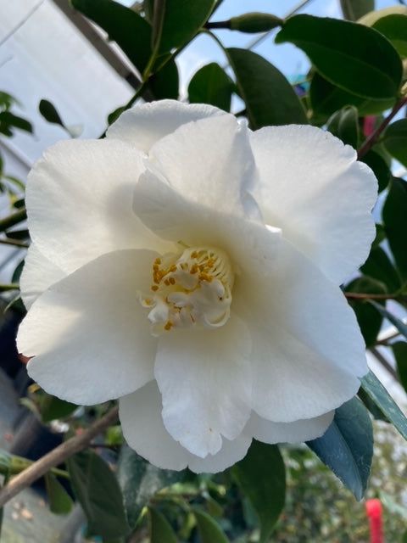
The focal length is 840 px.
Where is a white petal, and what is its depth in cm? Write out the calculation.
Location: (299, 340)
Edge pixels: (282, 240), (316, 415)
Apparent size = √((316 - 282)² + (415 - 240)²) = 178 px
True size ≈ 5.0 cm
Distance from the camera = focal length · true size / apparent size = 840 · 5.0 / 178 = 23.6 cm
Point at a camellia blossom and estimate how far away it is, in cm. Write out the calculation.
Location: (198, 281)
Edge pixels: (89, 141), (318, 433)
Apparent size = √((318 - 89)² + (433 - 141)²) = 371 px
True size ≈ 10.9 cm
Distance from the camera = focal length · true size / apparent size = 840 · 10.9 / 371 = 24.7 cm
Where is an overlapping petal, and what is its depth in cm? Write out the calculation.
Location: (315, 196)
Edge pixels: (273, 126), (358, 265)
Apparent size = √((358 - 273)² + (265 - 126)²) = 163 px
True size ≈ 4.5 cm
Distance from the camera = focal length · true size / apparent size = 840 · 4.5 / 163 = 23.2 cm
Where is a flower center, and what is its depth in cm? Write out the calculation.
Location: (190, 290)
Edge pixels: (149, 320), (229, 260)
Apparent size = √((229 - 149)² + (320 - 260)²) = 100 px
True size ≈ 3.0 cm
Distance from the camera = focal length · true size / apparent size = 840 · 3.0 / 100 = 25.2 cm
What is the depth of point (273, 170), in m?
0.23
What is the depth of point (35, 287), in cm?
25.5
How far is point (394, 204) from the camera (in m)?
0.39
